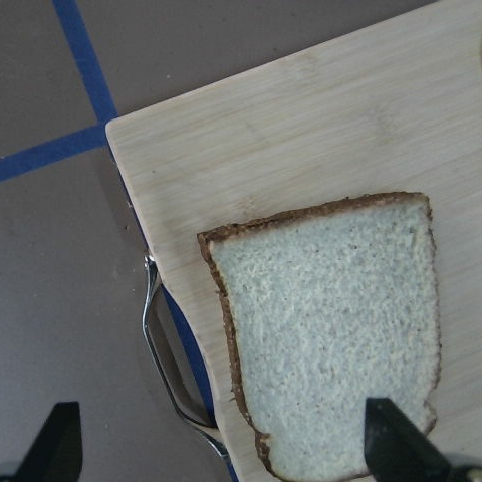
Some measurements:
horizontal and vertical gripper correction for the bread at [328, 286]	right: 55 mm, then up: 30 mm
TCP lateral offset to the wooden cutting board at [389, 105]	right: 85 mm
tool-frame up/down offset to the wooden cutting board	up: 114 mm
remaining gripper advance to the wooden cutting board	75 mm
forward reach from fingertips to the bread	60 mm
